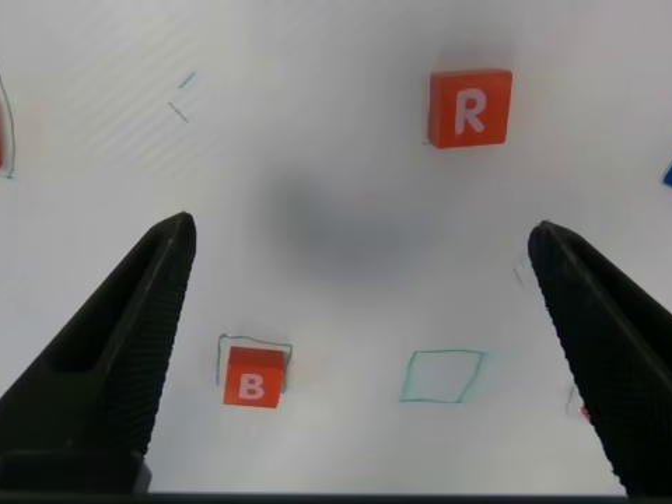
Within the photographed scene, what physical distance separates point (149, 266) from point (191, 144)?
10.6 cm

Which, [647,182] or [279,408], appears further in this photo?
[279,408]

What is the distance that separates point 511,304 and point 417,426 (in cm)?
10.0

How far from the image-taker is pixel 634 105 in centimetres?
20.8

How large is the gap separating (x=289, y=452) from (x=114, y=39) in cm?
24.7

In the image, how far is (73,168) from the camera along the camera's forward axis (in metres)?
0.19

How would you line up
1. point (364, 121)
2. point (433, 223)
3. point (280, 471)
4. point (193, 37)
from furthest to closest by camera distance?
point (280, 471)
point (433, 223)
point (364, 121)
point (193, 37)

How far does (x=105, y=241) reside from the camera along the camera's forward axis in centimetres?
21.1

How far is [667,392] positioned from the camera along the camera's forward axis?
0.243 feet

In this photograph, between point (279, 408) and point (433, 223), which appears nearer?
point (433, 223)

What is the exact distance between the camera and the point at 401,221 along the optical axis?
222 mm

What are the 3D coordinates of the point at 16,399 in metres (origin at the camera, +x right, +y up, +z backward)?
(-0.052, -0.024, -0.071)

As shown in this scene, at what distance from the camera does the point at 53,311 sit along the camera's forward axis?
0.738 feet

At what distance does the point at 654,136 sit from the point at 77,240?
0.907 ft

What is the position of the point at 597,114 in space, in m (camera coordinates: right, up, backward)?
(0.119, 0.063, -0.208)

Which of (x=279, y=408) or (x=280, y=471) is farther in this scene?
(x=280, y=471)

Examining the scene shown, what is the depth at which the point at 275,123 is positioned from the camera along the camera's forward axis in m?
0.20

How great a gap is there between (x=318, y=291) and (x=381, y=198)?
0.06 metres

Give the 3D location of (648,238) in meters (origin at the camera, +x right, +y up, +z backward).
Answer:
(0.165, 0.007, -0.242)

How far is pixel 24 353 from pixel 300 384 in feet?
0.49

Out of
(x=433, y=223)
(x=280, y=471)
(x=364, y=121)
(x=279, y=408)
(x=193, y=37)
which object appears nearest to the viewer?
(x=193, y=37)

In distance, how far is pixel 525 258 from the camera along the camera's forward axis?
0.24 m

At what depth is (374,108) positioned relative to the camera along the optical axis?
196 millimetres
